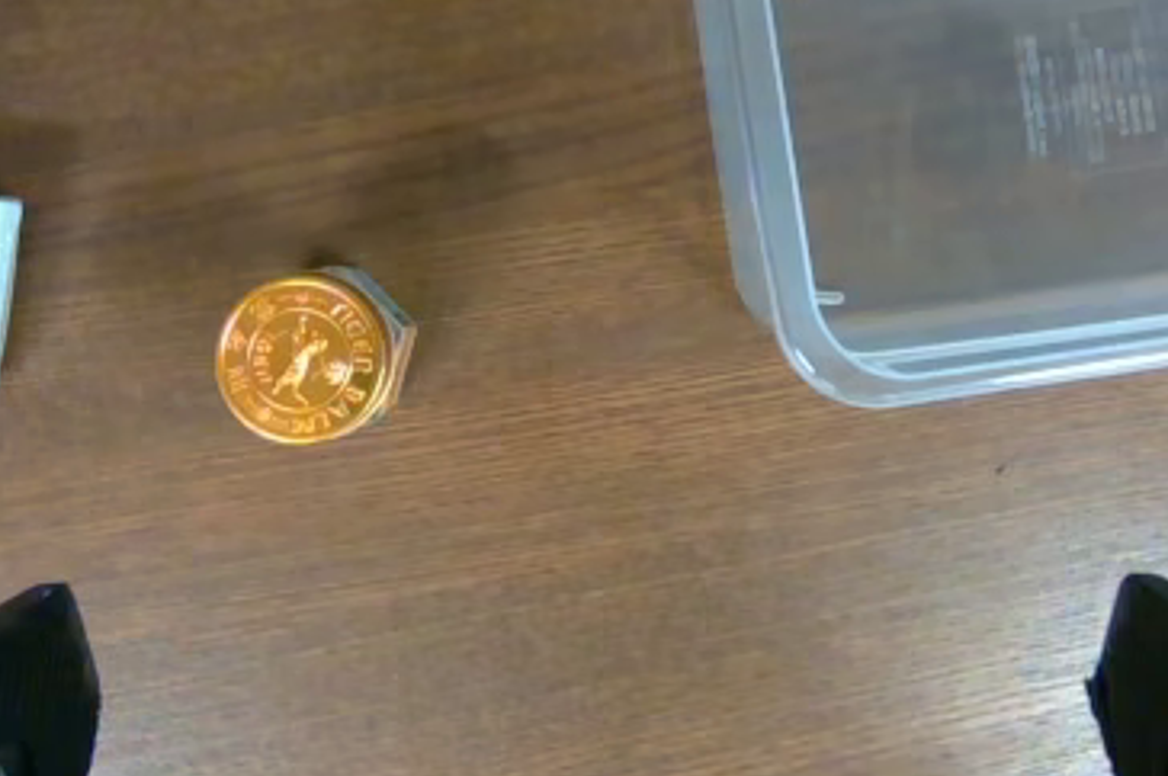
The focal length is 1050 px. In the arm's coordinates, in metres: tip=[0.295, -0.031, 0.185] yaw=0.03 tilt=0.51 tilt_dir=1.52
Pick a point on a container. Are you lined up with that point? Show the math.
Container: pixel (1150, 75)
Where the gripper would land: (572, 424)
Offset right in the picture ≈ 0.167 m
Offset up in the picture ≈ 0.102 m
Picture right, in the arm's axes = (cos(yaw), sin(yaw)) = (cos(0.03), sin(0.03)) = (1.000, 0.030)
Picture up, in the arm's axes = (-sin(yaw), cos(yaw)) = (-0.030, 1.000)
Move = offset right × picture right + offset up × picture up = 0.167 × (1.000, 0.030) + 0.102 × (-0.030, 1.000) = (0.164, 0.107) m
Target = tip + move = (0.295, -0.031) + (0.164, 0.107) = (0.459, 0.076) m
Length of the move = √(0.164² + 0.107²) = 0.196 m
Lined up (within 0.02 m)? 0.196 ≥ 0.02, so no
